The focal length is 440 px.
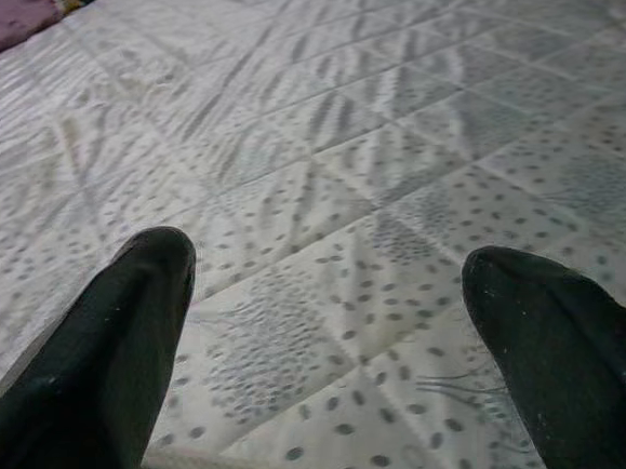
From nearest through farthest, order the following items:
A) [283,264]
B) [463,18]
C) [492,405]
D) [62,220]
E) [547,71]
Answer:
1. [492,405]
2. [283,264]
3. [62,220]
4. [547,71]
5. [463,18]

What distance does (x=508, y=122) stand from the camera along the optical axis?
40.6cm

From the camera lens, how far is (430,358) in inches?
9.54

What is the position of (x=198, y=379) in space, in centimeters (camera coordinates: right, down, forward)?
(-6.5, 8.2, 24.8)

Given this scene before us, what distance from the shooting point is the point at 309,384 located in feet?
0.785

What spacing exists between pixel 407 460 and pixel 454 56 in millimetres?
463

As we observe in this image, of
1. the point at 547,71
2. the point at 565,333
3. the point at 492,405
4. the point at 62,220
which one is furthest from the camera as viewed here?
the point at 547,71

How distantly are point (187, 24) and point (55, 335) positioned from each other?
803mm

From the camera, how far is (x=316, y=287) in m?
0.288

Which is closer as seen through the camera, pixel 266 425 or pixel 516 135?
pixel 266 425

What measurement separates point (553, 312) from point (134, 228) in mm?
341

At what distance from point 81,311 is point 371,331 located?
0.211 m

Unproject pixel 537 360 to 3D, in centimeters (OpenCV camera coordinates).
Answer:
(3.9, 2.2, 7.6)

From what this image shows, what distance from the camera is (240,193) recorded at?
1.223ft

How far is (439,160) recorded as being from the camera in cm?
37.5

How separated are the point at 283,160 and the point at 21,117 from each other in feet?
1.284

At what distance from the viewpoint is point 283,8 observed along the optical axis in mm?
734

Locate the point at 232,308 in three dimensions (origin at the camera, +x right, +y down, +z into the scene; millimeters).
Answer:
(-52, 48, 283)

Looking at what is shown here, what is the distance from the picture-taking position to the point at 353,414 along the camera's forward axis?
8.86 inches

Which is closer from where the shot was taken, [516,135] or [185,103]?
[516,135]

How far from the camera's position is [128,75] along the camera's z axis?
2.016 feet

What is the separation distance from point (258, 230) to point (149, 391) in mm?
262

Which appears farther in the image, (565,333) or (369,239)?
(369,239)
